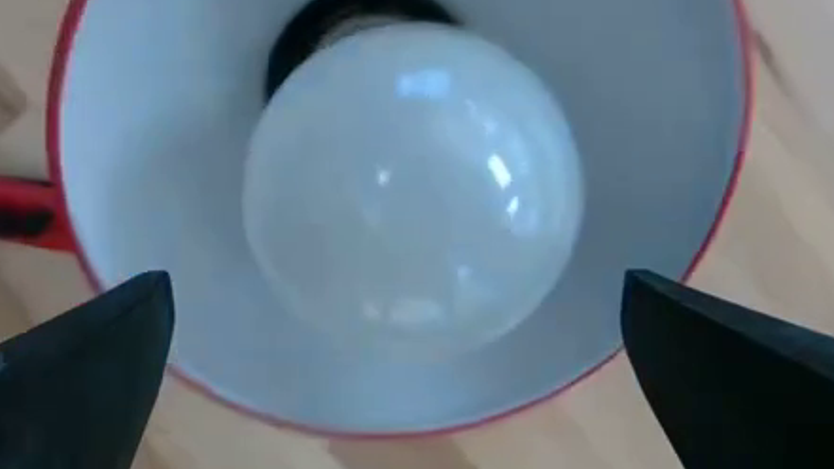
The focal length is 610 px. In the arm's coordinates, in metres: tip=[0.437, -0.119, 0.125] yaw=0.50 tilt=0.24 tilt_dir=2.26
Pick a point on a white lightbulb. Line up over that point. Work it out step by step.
White lightbulb: pixel (415, 208)
Where the gripper would land: (398, 294)
Gap right in the image ≈ 0.002 m
Gap up in the image ≈ 0.017 m
Image right, in the arm's axes = (cos(yaw), sin(yaw)) = (cos(0.50), sin(0.50)) = (0.878, 0.479)
Image up, in the arm's axes = (-sin(yaw), cos(yaw)) = (-0.479, 0.878)
Move = gap right · image right + gap up · image up = 0.002 · (0.878, 0.479) + 0.017 · (-0.479, 0.878) = (-0.006, 0.016) m
New position = tip + move = (0.437, -0.119) + (-0.006, 0.016) = (0.431, -0.103) m
Distance to move = √((-0.006)² + 0.016²) = 0.017 m
Lined up before the move (within 0.02 m)? 0.017 < 0.02, so yes
